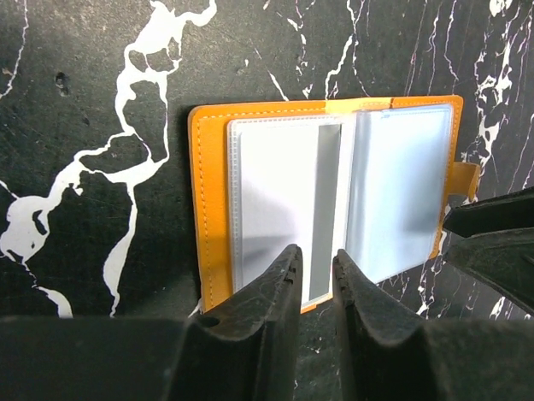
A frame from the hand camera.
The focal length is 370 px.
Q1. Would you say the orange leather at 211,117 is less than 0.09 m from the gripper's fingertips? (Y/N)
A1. Y

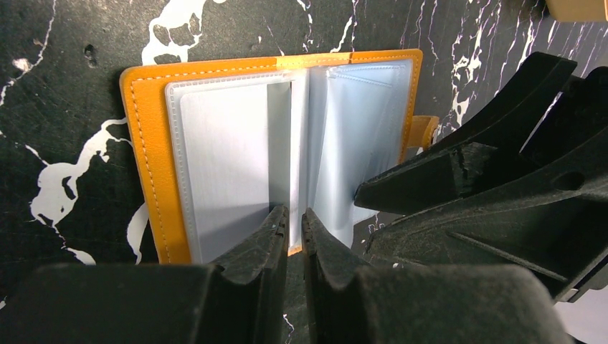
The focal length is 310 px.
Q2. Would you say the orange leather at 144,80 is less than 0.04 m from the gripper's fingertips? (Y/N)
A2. N

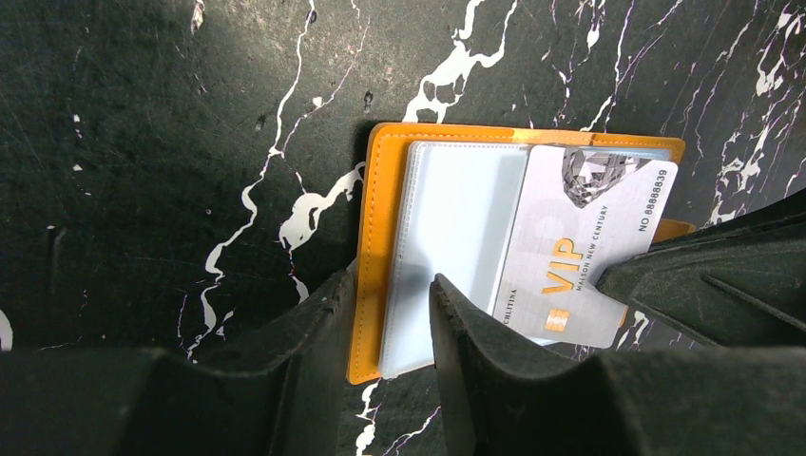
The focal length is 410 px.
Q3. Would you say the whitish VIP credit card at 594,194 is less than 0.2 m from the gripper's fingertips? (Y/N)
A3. Y

